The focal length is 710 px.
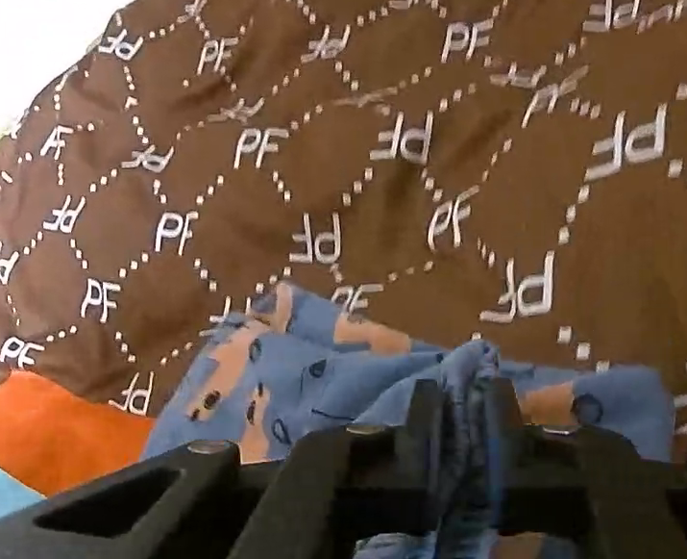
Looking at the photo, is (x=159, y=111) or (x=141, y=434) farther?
(x=159, y=111)

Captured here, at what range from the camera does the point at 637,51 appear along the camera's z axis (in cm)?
28.0

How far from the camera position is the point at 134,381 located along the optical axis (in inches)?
16.58

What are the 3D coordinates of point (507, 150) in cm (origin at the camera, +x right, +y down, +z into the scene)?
(7.4, -5.8, 31.7)

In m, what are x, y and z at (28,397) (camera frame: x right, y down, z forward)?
(-0.205, 0.078, 0.428)

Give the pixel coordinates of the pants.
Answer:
[357, 370]

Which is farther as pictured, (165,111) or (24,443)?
(165,111)

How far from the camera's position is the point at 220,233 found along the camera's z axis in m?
0.43

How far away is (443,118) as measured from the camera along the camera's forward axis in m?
0.37

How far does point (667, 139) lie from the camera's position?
0.763 ft

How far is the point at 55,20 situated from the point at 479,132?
0.83 metres

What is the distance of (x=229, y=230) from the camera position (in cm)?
42.6

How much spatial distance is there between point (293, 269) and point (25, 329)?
204 millimetres

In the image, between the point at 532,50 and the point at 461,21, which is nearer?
the point at 532,50

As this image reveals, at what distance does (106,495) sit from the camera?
3.21 inches

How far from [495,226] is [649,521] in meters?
0.23

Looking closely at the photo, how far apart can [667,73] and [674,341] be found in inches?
4.50

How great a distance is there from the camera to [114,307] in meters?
0.45
